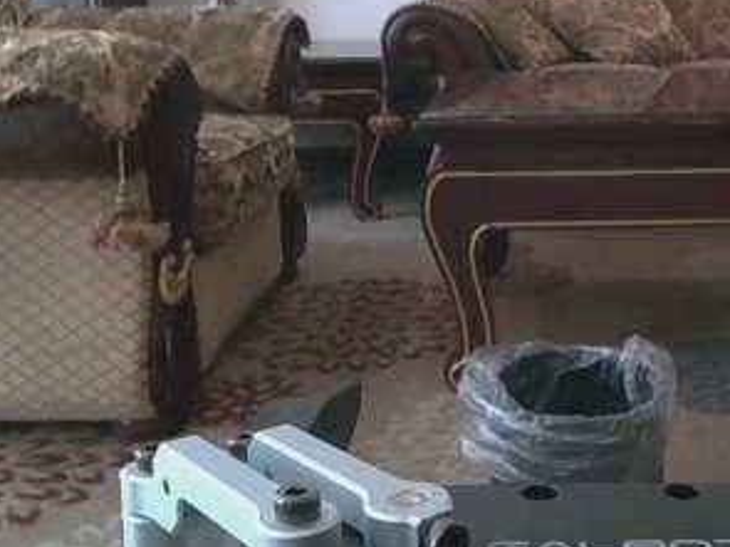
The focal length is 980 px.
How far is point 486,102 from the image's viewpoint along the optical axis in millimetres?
1838

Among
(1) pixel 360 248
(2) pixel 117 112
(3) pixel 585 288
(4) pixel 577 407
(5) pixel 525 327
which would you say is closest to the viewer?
(4) pixel 577 407

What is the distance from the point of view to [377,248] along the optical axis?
108.95 inches

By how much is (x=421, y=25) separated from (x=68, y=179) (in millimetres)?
1461

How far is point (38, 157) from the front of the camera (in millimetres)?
1448

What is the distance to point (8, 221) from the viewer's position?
163.3cm

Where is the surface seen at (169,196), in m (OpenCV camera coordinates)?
(-0.310, -0.128, 1.652)

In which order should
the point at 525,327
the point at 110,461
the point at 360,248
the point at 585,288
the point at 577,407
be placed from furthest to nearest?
the point at 360,248 → the point at 585,288 → the point at 525,327 → the point at 110,461 → the point at 577,407

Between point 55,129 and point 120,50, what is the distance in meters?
0.14

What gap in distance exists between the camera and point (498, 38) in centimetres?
283.9

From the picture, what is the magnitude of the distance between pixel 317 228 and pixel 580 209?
140.5cm

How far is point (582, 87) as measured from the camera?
6.622ft

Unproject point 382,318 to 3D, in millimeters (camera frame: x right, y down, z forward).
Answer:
(44, 96, 2202)

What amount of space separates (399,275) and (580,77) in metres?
0.68

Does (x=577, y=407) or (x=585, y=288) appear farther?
(x=585, y=288)

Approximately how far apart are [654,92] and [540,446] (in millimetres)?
1033

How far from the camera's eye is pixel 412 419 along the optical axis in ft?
5.63

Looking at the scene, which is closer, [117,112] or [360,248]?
[117,112]

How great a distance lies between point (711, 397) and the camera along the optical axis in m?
1.70

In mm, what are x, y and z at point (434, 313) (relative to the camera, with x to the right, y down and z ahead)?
(160, 87, 2212)

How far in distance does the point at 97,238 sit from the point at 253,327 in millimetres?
784

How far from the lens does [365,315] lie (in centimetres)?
222.9
